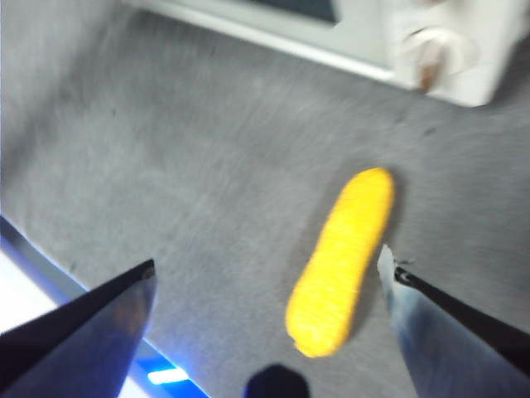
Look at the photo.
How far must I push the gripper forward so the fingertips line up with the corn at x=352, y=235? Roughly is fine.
12 centimeters
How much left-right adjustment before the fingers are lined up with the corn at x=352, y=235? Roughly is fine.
Right 6 centimeters
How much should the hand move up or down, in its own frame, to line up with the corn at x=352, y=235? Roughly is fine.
Down 5 centimeters
